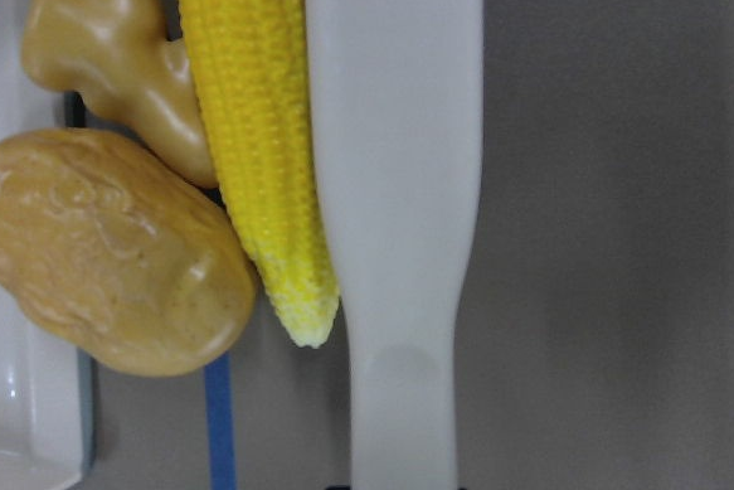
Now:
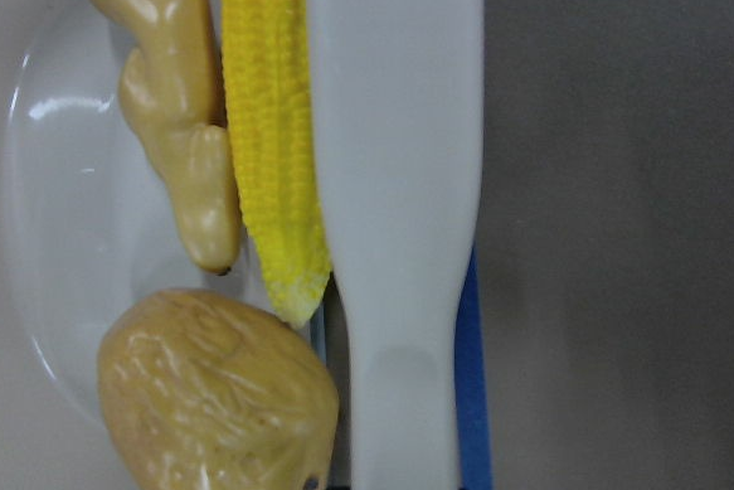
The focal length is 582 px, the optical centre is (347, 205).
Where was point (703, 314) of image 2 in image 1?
hidden
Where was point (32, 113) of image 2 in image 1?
out of view
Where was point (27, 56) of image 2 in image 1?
out of view
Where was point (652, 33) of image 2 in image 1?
hidden
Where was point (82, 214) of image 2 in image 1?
out of view
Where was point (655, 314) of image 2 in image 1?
hidden
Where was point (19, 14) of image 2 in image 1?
out of view
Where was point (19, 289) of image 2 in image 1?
out of view
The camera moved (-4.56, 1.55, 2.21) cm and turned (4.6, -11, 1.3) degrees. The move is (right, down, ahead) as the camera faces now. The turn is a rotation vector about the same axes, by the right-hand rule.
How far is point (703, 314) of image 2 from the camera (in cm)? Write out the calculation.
Same point in image 1: hidden, so can't triangulate
Estimated depth ≈ 16.3 cm
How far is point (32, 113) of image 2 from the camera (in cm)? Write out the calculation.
Same point in image 1: out of view, so can't triangulate
Estimated depth ≈ 25.7 cm
